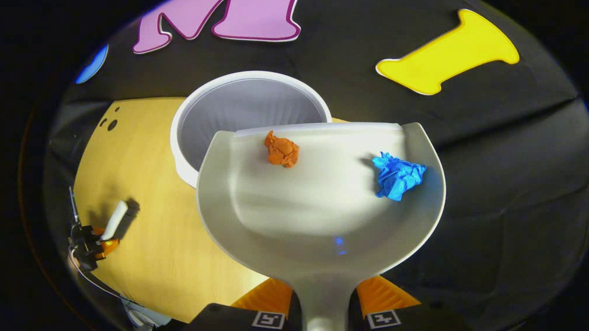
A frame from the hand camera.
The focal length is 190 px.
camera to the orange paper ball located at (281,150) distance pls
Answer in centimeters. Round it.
18
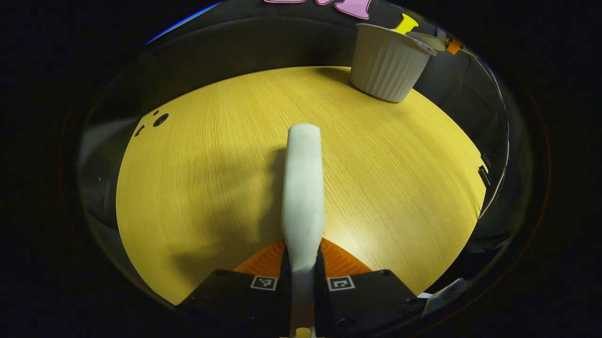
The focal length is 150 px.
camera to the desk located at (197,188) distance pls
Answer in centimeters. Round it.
16
